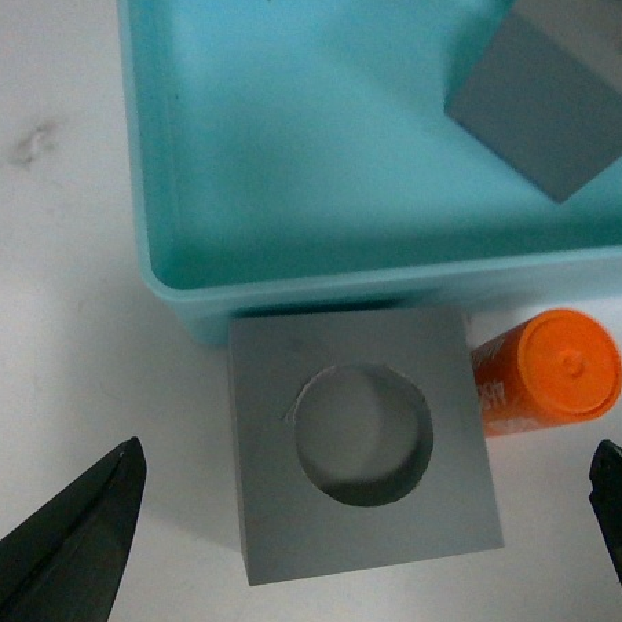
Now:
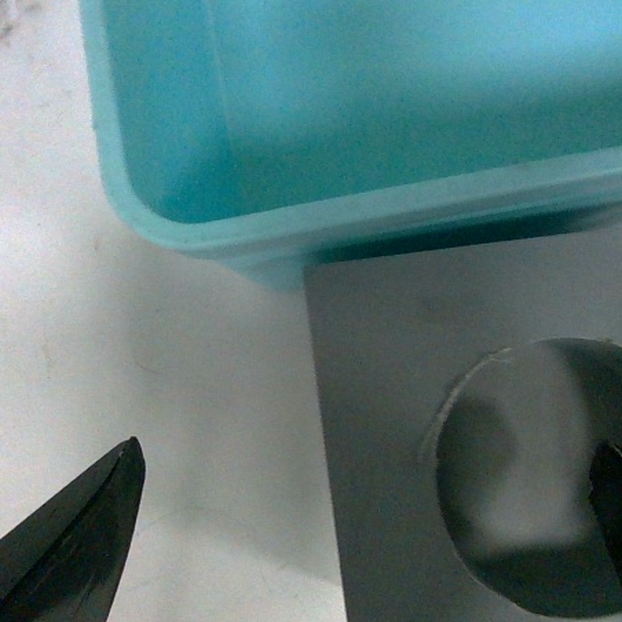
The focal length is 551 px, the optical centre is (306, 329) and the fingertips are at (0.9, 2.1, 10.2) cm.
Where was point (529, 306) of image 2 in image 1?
[345, 345]
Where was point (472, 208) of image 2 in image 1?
[324, 293]
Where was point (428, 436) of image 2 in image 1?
[291, 410]
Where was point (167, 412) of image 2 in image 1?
[123, 425]
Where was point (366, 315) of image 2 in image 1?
[261, 346]
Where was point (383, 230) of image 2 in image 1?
[272, 301]
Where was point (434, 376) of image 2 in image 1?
[295, 379]
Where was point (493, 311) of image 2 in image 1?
[327, 347]
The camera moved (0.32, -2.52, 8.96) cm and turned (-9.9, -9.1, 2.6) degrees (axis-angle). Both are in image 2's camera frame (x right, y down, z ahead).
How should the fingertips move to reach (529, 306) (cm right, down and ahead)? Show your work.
Same point in image 1: (345, 345)
Lens distortion: small
Without the rotation = (345, 345) rotated by (9.9, 9.1, -2.6) degrees = (434, 244)
Shift in x = 434 - 529 = -95 px
Pixels from centre = 434 - 306 = 128 px
Depth = (focal length * move right - pixels from centre * move ahead) / shift = (551 * 0.32 - 128 * 8.96) / (-95) = (176.32 - 1146.88) / (-95) = -970.56 / (-95) = 10.2 cm
Right of the camera = (x - centre x) * depth / focal length = (529 - 306) * 10.2 / 551 = 4.1 cm
Down from the camera = (y - centre y) * depth / focal length = (306 - 329) * 10.2 / 551 = -0.4 cm
Offset = (right, down, depth) - fingertips = (4.1, -0.4, 10.2) - (0.9, 2.1, 10.2) = (3.2, -2.5, 0.0) cm
Between the fingers? no
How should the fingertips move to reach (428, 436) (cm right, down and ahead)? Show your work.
Same point in image 1: (291, 410)
Lens distortion: small
Without the rotation = (291, 410) rotated by (9.9, 9.1, -2.6) degrees = (380, 313)
Shift in y = 313 - 436 = -123 px
Pixels from centre = 313 - 329 = -16 px
Depth = (focal length * move down - pixels from centre * move ahead) / shift = (551 * (-2.52) - (-16) * 8.96) / (-123) = (-1388.52 - (-143.36)) / (-123) = -1245.16 / (-123) = 10.1 cm
Right of the camera = (x - centre x) * depth / focal length = (428 - 306) * 10.1 / 551 = 2.2 cm
Down from the camera = (y - centre y) * depth / focal length = (436 - 329) * 10.1 / 551 = 2.0 cm
Offset = (right, down, depth) - fingertips = (2.2, 2.0, 10.1) - (0.9, 2.1, 10.2) = (1.3, -0.1, -0.1) cm
Between the fingers? yes
